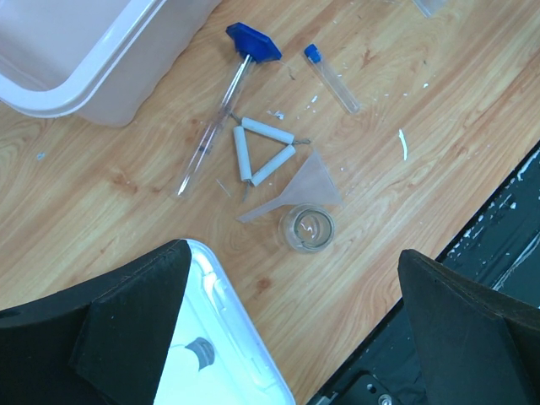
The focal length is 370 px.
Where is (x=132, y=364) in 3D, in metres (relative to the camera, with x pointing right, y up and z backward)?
(-0.038, -0.045, -0.102)

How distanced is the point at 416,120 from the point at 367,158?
70mm

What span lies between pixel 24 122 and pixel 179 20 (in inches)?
7.03

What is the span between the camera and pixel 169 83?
37.1 centimetres

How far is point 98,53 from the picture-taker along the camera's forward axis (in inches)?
8.81

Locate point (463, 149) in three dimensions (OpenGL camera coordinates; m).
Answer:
(0.213, 0.058, -0.386)

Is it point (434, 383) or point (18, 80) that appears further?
point (18, 80)

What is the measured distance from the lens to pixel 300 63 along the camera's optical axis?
0.380m

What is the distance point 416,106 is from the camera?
1.265 ft

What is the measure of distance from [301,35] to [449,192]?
230 mm

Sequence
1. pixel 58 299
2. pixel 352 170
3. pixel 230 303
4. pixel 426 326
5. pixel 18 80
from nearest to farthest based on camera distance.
1. pixel 58 299
2. pixel 426 326
3. pixel 18 80
4. pixel 230 303
5. pixel 352 170

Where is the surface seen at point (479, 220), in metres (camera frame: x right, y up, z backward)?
(0.230, -0.020, -0.384)

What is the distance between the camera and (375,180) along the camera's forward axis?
1.241 ft

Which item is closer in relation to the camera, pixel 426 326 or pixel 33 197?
pixel 426 326

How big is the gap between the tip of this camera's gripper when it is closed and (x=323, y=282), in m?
0.233

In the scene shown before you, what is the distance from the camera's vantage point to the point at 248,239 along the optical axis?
36.7cm

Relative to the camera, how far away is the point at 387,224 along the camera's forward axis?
1.235 feet

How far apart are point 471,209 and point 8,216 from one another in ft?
1.526

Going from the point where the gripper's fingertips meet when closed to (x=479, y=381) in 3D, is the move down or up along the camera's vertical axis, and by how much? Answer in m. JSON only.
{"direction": "down", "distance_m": 0.021}

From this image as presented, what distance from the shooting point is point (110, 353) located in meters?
0.090

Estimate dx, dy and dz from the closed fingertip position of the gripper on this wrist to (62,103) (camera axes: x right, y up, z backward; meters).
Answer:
(-0.131, 0.078, -0.072)

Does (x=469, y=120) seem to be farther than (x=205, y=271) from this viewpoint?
Yes

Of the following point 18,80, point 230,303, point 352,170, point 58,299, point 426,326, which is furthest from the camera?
point 352,170

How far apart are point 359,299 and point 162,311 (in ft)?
0.936

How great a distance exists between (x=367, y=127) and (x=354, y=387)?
0.268 meters

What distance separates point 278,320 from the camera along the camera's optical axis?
36.4cm

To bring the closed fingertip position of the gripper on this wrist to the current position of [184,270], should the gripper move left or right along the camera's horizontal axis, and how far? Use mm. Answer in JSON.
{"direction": "left", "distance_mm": 43}
